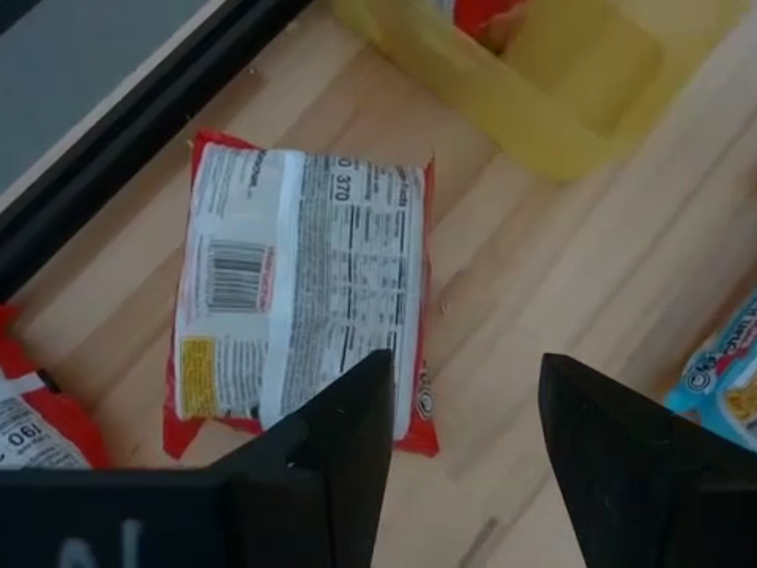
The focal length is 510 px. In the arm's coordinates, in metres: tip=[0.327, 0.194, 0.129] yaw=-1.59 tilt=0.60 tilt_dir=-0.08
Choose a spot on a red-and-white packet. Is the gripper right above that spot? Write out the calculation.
Red-and-white packet: at (303, 284)
Spot straight below the gripper: (439, 402)
Gap right in the image: about -0.057 m
Gap up in the image: about 0.044 m
Image right, in the arm's axes = (cos(yaw), sin(yaw)) = (cos(-1.59), sin(-1.59)) = (-0.019, -1.000)
Image up, in the arm's axes = (-sin(yaw), cos(yaw)) = (1.000, -0.019)
Move = gap right * image right + gap up * image up = -0.057 * (-0.019, -1.000) + 0.044 * (1.000, -0.019) = (0.045, 0.056) m
Goal = tip + move = (0.327, 0.194) + (0.045, 0.056) = (0.372, 0.250) m
Length of the move = sqrt(0.045^2 + 0.056^2) = 0.072 m
Lined up (within 0.02 m)? 0.072 >= 0.02, so no
